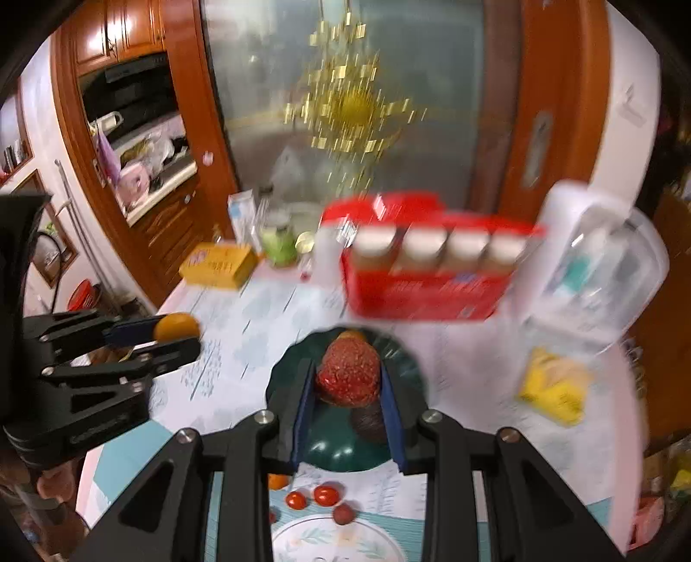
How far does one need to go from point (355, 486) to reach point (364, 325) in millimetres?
278

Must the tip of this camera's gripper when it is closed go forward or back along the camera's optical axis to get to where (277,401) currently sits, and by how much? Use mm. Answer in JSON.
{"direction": "back", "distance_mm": 39}

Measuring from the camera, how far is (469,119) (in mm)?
363

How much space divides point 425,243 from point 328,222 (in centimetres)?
13.2

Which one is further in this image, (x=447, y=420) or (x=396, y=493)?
(x=396, y=493)

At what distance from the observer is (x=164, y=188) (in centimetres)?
108.1

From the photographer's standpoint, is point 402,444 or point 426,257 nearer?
point 402,444

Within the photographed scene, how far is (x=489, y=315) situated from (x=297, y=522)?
1.563 feet

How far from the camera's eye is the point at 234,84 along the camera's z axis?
1.236ft

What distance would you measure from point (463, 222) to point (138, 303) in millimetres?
1643

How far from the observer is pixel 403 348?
41.2 cm

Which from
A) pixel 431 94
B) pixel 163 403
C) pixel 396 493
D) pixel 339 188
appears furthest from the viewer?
pixel 339 188

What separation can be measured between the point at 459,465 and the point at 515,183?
52.7 cm

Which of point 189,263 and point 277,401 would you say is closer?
point 277,401

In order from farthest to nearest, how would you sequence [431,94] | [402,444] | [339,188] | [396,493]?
[339,188] → [431,94] → [396,493] → [402,444]

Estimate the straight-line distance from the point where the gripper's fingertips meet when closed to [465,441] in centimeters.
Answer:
7.4

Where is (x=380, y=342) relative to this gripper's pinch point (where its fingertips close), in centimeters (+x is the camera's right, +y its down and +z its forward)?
(5.4, 3.8, 29.7)

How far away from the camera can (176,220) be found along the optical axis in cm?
123.7

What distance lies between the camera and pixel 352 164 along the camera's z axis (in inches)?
19.10

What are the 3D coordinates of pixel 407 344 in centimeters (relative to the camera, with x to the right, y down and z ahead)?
(10.6, 8.2, 44.3)

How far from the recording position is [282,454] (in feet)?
0.22

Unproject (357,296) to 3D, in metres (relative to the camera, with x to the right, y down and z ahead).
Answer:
(0.017, -0.002, 0.428)

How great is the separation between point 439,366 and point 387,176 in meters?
0.38

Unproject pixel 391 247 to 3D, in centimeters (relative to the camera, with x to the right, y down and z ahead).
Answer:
(6.1, -6.7, 34.8)

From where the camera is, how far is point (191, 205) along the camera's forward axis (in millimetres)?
1330

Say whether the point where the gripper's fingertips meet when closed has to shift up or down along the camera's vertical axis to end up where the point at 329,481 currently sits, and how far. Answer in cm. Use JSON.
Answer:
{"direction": "down", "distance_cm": 21.9}

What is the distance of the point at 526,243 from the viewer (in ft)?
1.08
